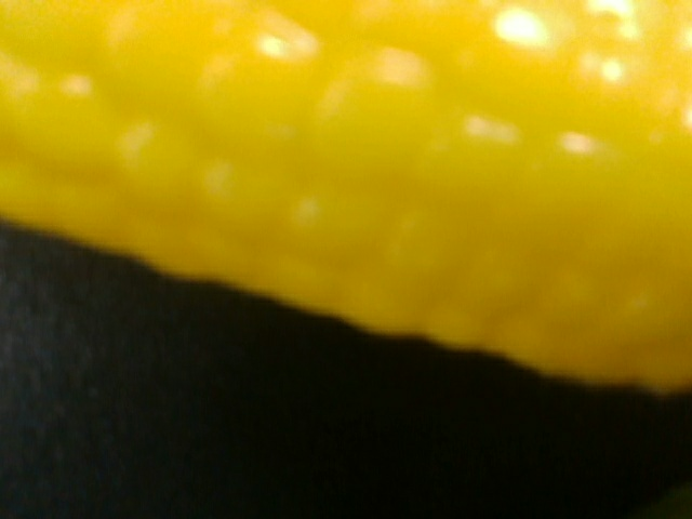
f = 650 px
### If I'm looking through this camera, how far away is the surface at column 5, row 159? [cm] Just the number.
3.1

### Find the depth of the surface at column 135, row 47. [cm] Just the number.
2.7

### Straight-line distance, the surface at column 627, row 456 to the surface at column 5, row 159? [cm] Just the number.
5.0

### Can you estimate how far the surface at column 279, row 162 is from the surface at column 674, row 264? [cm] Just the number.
1.9

